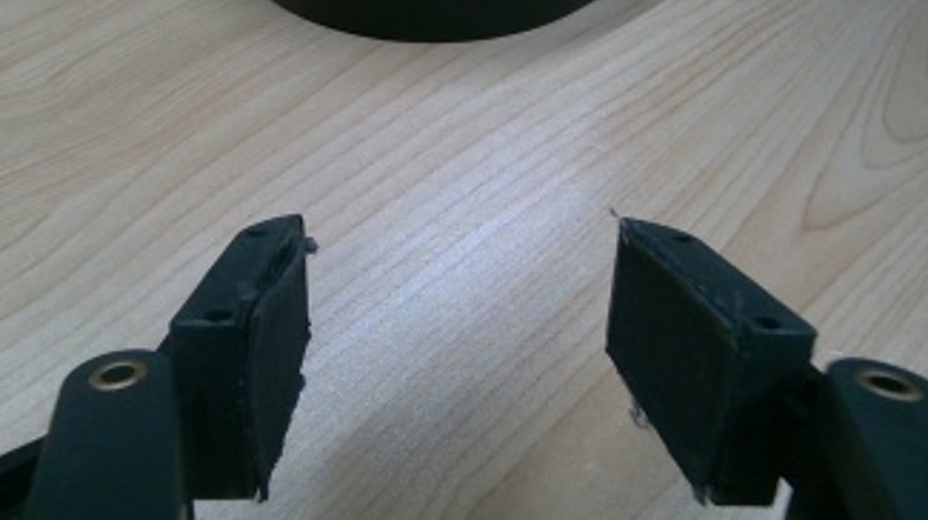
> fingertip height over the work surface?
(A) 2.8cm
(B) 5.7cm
A
